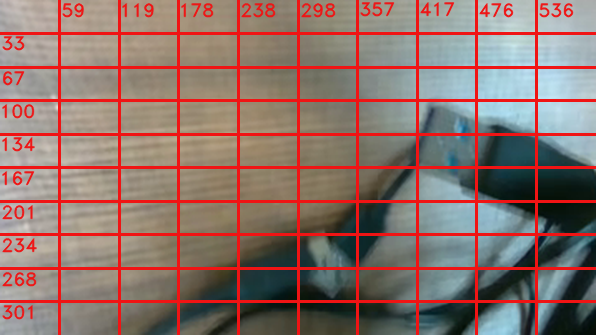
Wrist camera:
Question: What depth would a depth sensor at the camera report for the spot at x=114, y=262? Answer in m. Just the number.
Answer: 0.155

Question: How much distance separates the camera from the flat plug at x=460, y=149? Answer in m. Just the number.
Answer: 0.097

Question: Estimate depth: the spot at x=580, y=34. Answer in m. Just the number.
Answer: 0.199

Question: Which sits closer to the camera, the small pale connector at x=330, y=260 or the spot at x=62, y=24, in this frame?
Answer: spot at x=62, y=24

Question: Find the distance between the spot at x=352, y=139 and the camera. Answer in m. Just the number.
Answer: 0.173

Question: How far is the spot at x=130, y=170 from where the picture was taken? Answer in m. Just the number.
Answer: 0.153

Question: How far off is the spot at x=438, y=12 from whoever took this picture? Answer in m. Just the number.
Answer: 0.176

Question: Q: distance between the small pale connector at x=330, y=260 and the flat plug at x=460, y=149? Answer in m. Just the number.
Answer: 0.089

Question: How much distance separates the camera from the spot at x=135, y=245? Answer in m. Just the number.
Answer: 0.156

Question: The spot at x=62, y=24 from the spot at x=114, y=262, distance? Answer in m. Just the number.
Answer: 0.062

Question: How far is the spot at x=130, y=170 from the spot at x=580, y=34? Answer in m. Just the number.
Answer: 0.170

